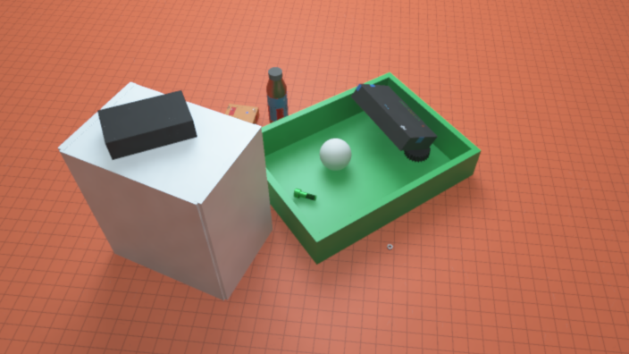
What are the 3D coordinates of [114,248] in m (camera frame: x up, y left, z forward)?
(-0.128, 0.358, 0.978)

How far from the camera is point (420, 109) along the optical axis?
1162 mm

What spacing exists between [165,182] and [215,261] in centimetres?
16.0

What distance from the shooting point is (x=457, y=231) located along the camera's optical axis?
40.33 inches

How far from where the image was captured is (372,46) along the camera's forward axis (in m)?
1.418

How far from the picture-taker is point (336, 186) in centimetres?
109.7

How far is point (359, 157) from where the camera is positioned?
1.149 m

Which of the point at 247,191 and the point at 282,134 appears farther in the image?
the point at 282,134

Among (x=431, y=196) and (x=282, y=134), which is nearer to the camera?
(x=431, y=196)

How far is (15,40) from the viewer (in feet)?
4.681

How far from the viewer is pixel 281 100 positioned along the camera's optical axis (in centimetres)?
116.0

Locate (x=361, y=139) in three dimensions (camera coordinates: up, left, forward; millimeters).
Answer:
(83, -105, 1184)

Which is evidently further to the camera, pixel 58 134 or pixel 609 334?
pixel 58 134

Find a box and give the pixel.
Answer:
(394, 117)

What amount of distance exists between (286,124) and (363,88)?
18.0 cm

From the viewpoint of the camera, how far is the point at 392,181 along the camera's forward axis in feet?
3.626

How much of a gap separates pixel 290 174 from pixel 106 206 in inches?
15.08

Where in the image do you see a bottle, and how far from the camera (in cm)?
(276, 95), 114.5 cm

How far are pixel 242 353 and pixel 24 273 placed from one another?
0.427m

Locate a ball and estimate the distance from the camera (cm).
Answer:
(335, 154), 107.6 cm
